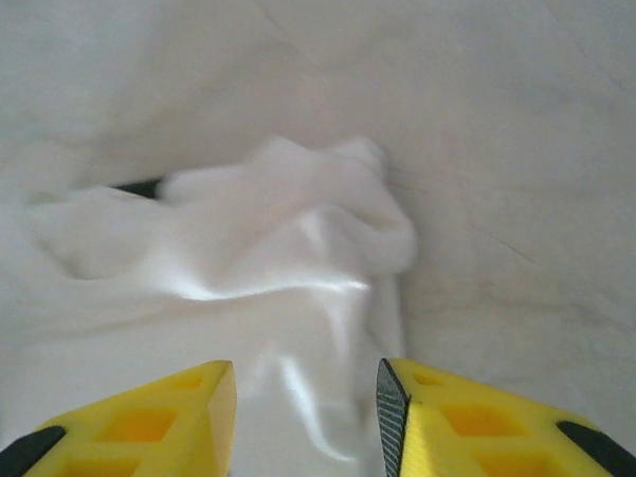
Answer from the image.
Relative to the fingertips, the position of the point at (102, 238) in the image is higher.
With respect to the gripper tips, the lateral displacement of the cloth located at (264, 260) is 0.6 in to the left.
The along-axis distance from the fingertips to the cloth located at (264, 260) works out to 2.7 in.
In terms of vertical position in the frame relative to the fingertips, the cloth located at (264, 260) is further up.
